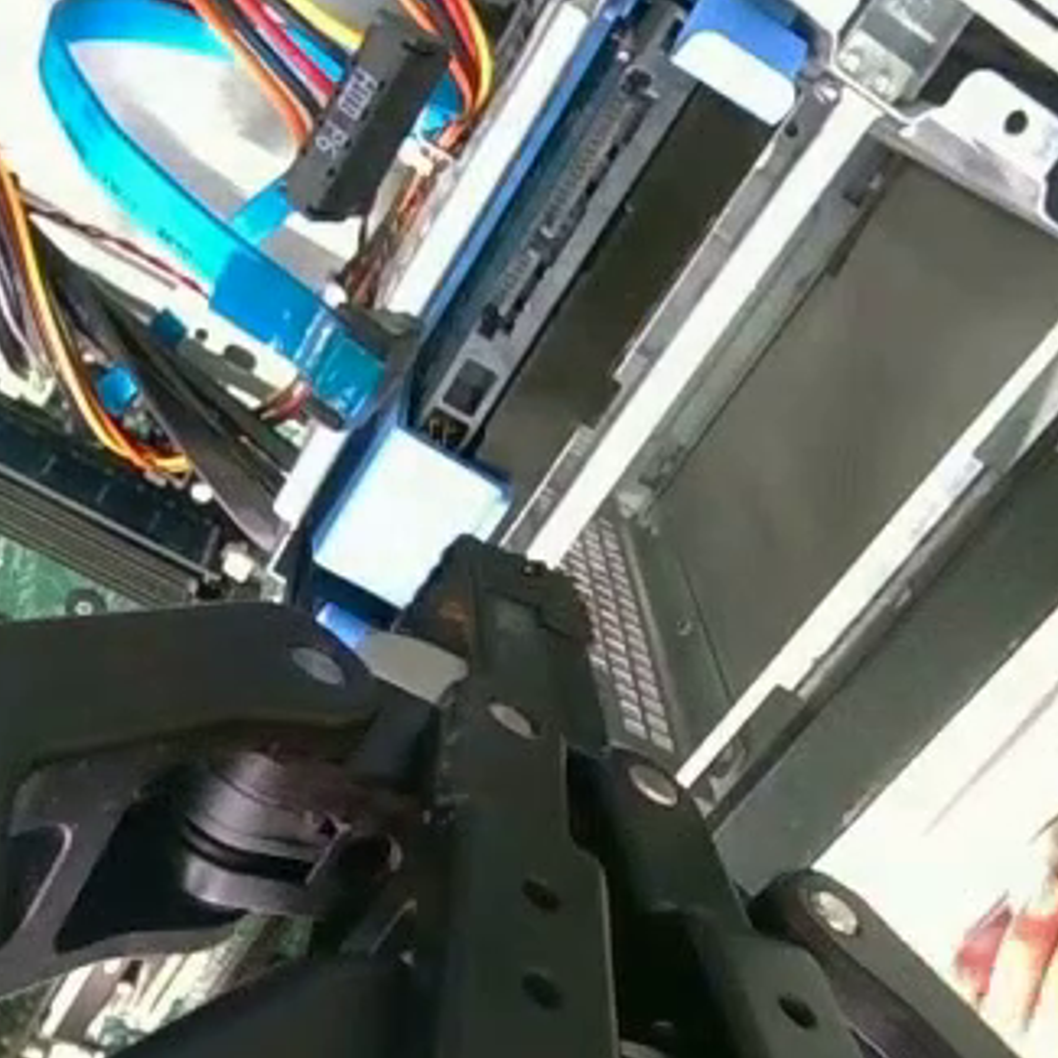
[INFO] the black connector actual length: 2.4 cm
